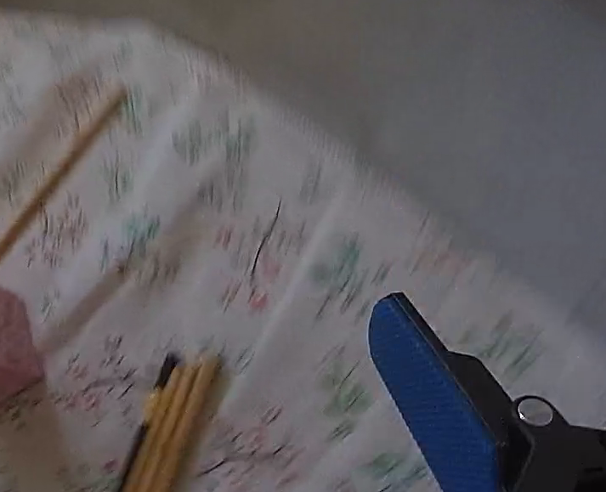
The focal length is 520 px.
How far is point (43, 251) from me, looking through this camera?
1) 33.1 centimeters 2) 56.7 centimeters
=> 1
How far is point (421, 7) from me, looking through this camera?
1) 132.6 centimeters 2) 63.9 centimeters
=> 2
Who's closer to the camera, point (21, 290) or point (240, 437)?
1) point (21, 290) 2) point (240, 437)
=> 2
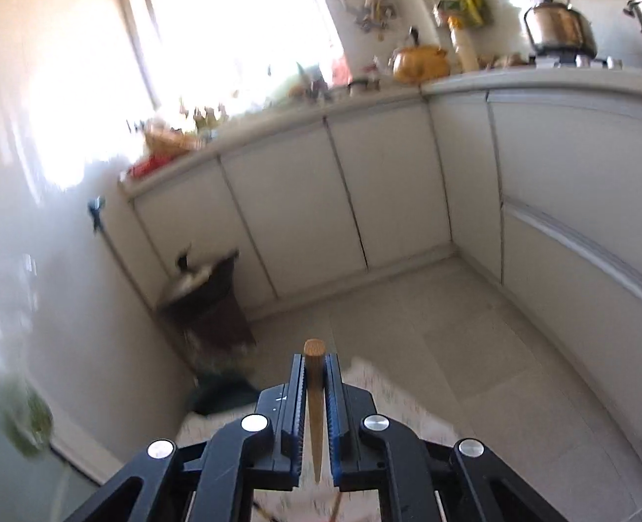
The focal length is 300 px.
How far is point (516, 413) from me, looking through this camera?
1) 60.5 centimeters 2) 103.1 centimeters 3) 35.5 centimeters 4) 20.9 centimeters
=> 1
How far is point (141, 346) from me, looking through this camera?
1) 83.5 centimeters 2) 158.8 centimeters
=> 1
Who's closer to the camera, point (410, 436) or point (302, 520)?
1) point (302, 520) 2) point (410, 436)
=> 2
